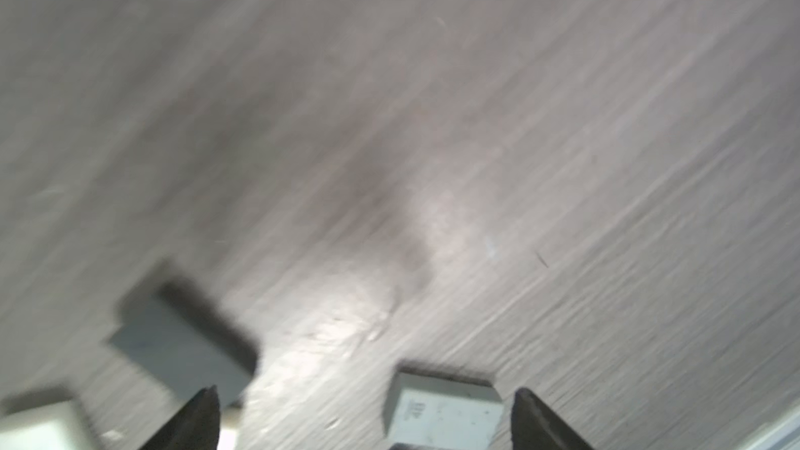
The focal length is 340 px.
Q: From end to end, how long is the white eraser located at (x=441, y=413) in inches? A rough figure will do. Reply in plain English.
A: The real-world length of the white eraser located at (x=441, y=413) comes to approximately 2 inches.
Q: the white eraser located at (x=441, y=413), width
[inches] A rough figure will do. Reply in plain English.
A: Edge to edge, the white eraser located at (x=441, y=413) spans 1 inch.
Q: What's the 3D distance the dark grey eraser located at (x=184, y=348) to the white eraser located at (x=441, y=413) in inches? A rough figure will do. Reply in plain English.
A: The estimated distance from the white eraser located at (x=441, y=413) to the dark grey eraser located at (x=184, y=348) is 4 inches.
